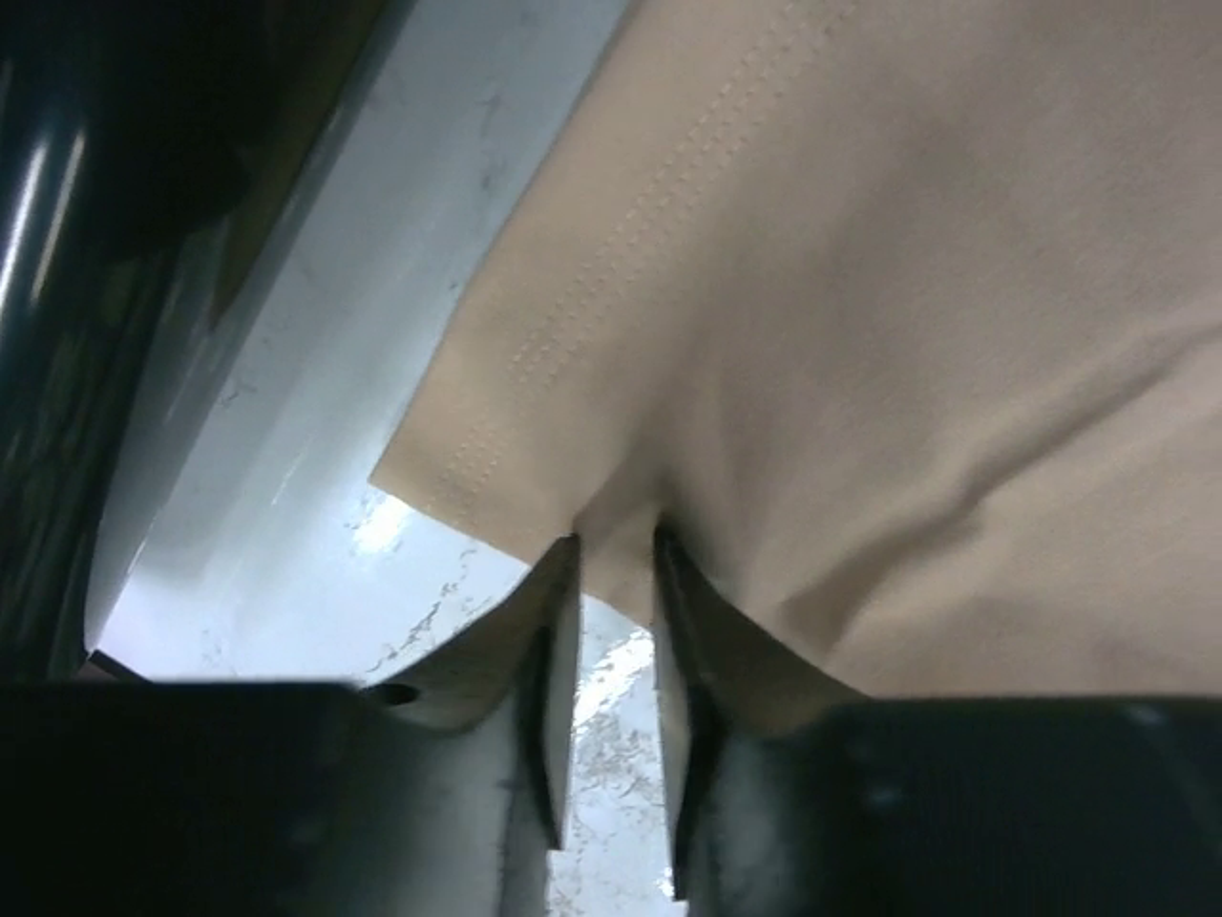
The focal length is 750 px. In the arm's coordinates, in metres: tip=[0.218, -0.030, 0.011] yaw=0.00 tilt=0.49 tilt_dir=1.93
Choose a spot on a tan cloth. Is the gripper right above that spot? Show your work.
Tan cloth: pixel (850, 285)
Spot straight below the gripper: (616, 546)
Gap right in the image ≈ 0.040 m
Gap up in the image ≈ 0.055 m
Image right, in the arm's axes = (cos(yaw), sin(yaw)) = (cos(0.00), sin(0.00)) = (1.000, 0.000)
Image up, in the arm's axes = (-sin(yaw), cos(yaw)) = (0.000, 1.000)
Move = gap right × image right + gap up × image up = 0.040 × (1.000, 0.000) + 0.055 × (0.000, 1.000) = (0.040, 0.055) m
Target = tip + move = (0.218, -0.030) + (0.040, 0.055) = (0.258, 0.025) m
Length of the move = √(0.040² + 0.055²) = 0.068 m
Lined up (within 0.02 m)? 0.068 ≥ 0.02, so no
